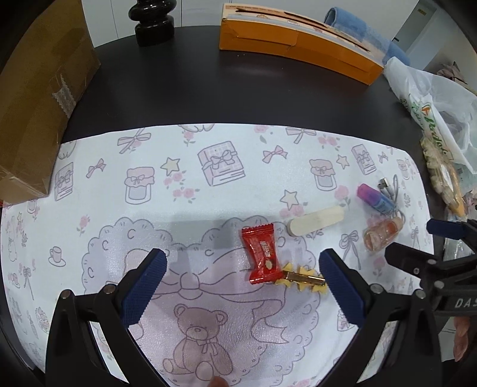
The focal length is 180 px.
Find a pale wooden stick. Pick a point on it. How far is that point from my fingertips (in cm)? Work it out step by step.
Where the fingertips would meet: pixel (242, 244), depth ≈ 13.1 cm
Pale wooden stick: pixel (315, 220), depth ≈ 15.7 cm
Forward = object depth - fingertip depth = 15.7 - 13.1 = 2.6 cm
Right of the fingertips ≈ 6.6 cm
Down from the fingertips ≈ -1.3 cm
Distance = √(forward² + right² + down²) = √(2.6² + 6.6² + (-1.3)²) = 7.2 cm
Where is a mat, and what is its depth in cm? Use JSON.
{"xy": [208, 184], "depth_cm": 16.1}
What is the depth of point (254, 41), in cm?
22.0
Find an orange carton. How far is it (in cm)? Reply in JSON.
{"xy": [297, 44], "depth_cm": 22.0}
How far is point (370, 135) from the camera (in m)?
0.224
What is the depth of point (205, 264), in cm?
14.0
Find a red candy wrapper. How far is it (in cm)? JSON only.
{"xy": [262, 255], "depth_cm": 13.6}
